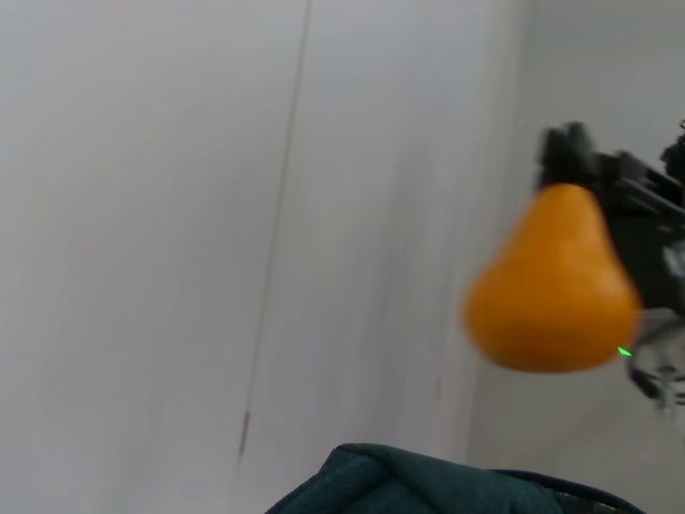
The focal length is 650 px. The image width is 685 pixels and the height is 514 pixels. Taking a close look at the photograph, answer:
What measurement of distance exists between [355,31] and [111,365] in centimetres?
51.8

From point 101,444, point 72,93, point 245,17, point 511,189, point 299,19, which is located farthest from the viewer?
point 511,189

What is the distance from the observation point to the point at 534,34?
1.77 meters

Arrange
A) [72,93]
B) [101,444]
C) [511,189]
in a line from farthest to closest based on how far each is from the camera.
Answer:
[511,189] > [101,444] > [72,93]

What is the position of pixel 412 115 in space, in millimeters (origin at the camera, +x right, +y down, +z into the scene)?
(121, -228, 1023)

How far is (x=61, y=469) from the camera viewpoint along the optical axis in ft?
1.51

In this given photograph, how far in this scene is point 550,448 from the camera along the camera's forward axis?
1.61m

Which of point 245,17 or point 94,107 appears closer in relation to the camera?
point 94,107

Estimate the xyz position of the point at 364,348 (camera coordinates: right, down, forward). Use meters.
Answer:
(0.042, 0.129, 0.948)

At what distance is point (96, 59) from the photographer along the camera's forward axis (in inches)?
17.54

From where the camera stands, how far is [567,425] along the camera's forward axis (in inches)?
63.07

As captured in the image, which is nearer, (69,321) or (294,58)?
(69,321)

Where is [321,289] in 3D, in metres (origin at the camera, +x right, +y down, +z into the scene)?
(-0.017, 0.036, 0.798)

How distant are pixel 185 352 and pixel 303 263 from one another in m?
0.21

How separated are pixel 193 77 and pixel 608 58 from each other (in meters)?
1.44

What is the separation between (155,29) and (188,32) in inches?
1.58

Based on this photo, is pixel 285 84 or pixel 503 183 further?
pixel 503 183

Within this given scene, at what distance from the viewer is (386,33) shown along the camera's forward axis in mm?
896

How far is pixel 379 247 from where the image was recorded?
0.96m

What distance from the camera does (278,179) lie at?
67.7 cm

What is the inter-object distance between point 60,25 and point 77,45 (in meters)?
0.02

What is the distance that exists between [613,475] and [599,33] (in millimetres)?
1100

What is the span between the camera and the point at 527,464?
1633 millimetres
